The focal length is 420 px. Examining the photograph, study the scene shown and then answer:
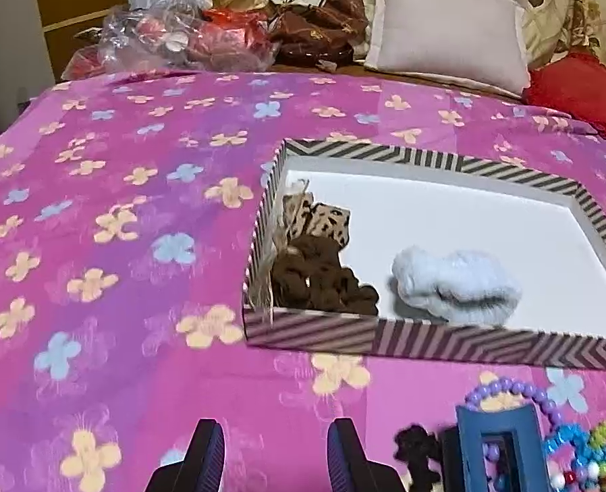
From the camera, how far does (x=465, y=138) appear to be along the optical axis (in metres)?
0.494

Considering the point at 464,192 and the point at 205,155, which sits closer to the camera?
the point at 464,192

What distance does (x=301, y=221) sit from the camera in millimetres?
297

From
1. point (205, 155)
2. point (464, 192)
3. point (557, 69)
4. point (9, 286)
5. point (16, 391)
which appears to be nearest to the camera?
point (16, 391)

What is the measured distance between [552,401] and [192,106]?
591 mm

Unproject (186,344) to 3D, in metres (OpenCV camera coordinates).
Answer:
(-0.075, 0.063, 0.256)

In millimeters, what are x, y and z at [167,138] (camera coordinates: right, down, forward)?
(-172, -145, 507)

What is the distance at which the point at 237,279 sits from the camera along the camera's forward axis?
303 millimetres

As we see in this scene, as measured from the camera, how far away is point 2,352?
9.59 inches

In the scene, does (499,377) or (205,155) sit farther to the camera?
(205,155)

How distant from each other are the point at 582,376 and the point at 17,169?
2.238ft

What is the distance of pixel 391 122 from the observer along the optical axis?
0.549m

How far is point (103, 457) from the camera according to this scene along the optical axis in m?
0.191

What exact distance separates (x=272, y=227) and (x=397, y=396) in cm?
16.9

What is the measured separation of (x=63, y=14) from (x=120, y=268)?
125.1 centimetres

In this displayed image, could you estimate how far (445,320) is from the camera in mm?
269

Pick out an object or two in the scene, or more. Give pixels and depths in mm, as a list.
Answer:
- striped tray (453,341): 231 mm

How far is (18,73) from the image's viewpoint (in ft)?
3.946
